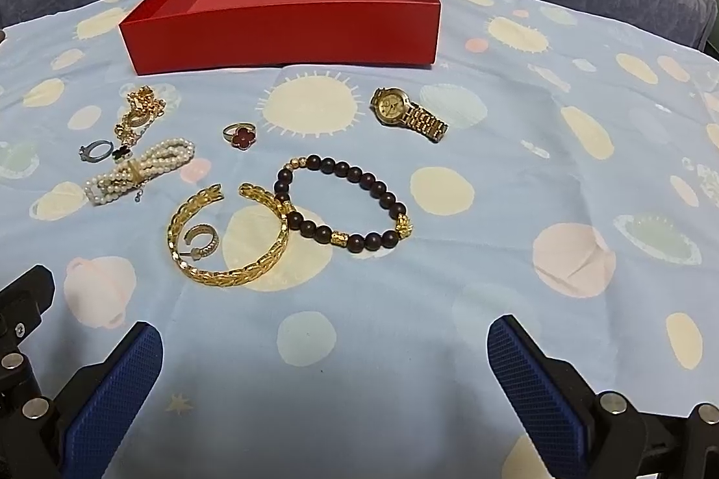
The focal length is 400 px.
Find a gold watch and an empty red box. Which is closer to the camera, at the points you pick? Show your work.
Gold watch: at (408, 111), depth ~ 23.5 cm
Empty red box: at (282, 39), depth ~ 26.6 cm
Compare the depths: 23.5 < 26.6
Closer: gold watch
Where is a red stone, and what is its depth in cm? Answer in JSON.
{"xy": [241, 136], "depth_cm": 23.5}
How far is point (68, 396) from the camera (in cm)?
6.7
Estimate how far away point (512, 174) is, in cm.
20.9
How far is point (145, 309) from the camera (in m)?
0.163
